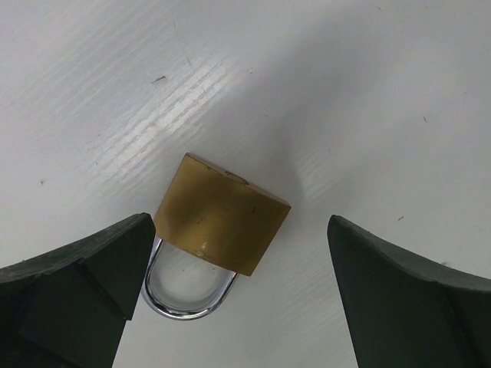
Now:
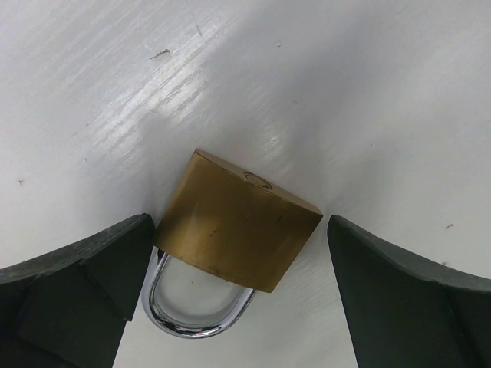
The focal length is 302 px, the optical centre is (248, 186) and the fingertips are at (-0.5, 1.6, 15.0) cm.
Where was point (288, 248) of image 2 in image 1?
[263, 235]
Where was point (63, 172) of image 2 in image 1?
[77, 174]
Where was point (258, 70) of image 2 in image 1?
[236, 91]
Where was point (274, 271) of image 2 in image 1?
[250, 253]
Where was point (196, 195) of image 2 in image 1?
[186, 189]
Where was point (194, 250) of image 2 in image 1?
[184, 236]
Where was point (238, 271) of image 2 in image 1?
[222, 255]
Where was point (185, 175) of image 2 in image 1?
[177, 174]
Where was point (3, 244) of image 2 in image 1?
[24, 235]
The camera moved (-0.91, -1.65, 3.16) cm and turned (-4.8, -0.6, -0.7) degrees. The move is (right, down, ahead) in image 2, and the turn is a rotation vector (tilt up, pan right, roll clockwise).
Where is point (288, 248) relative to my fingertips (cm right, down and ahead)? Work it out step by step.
Same point in image 1: (263, 235)
Lens distortion: small
Corrected for the turn = (263, 235) rotated by (4.8, 0.6, 0.7) degrees = (266, 210)
Shift in y = 210 - 248 = -38 px
Pixels from centre = 210 - 186 = 24 px
Depth = (focal length * move down - pixels from centre * move ahead) / shift = (302 * (-1.65) - 24 * 3.16) / (-38) = (-498.3 - 75.84) / (-38) = -574.14 / (-38) = 15.1 cm
Right of the camera = (x - centre x) * depth / focal length = (288 - 248) * 15.1 / 302 = 2.0 cm
Down from the camera = (y - centre y) * depth / focal length = (248 - 186) * 15.1 / 302 = 3.1 cm
From the fingertips = (right, down, depth) - fingertips = (2.0, 3.1, 15.1) - (-0.5, 1.6, 15.0) = (2.5, 1.5, 0.1) cm
Would the fingertips close on that exact spot? maybe
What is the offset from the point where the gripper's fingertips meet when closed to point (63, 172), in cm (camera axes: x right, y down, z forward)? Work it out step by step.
Same point in image 1: (77, 174)
Lens distortion: small
Corrected for the turn = (77, 174) rotated by (4.8, 0.6, 0.7) degrees = (80, 147)
Shift in y = 147 - 172 = -25 px
Pixels from centre = 147 - 186 = -39 px
Depth = (focal length * move down - pixels from centre * move ahead) / shift = (302 * (-1.65) - (-39) * 3.16) / (-25) = (-498.3 - (-123.24)) / (-25) = -375.06 / (-25) = 15.0 cm
Right of the camera ≈ -9.4 cm
Down from the camera ≈ -0.7 cm
From the fingertips = (right, down, depth) - fingertips = (-9.4, -0.7, 15.0) - (-0.5, 1.6, 15.0) = (-8.9, -2.3, 0.0) cm
Would the fingertips close on that exact spot? no
